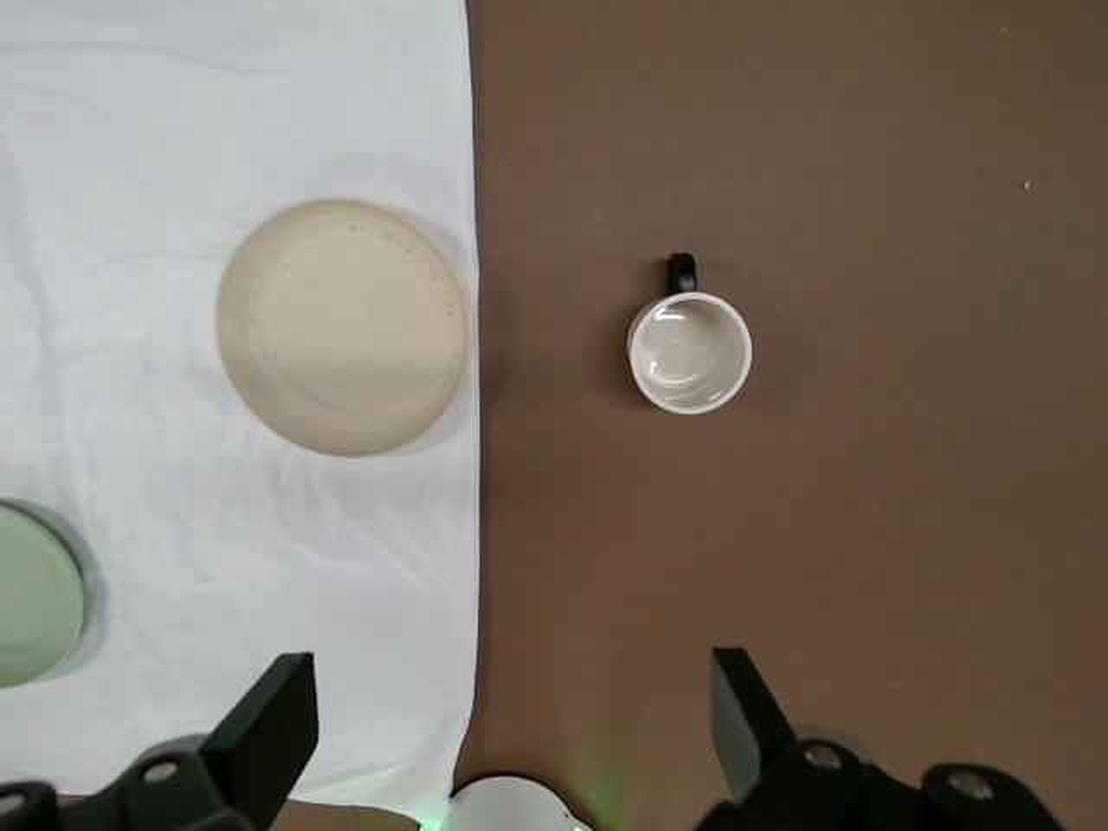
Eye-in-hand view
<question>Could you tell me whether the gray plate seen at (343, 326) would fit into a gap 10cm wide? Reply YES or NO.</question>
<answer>NO</answer>
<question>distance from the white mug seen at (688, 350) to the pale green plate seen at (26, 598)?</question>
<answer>~69.7cm</answer>
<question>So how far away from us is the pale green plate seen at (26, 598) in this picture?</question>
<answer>~66.6cm</answer>
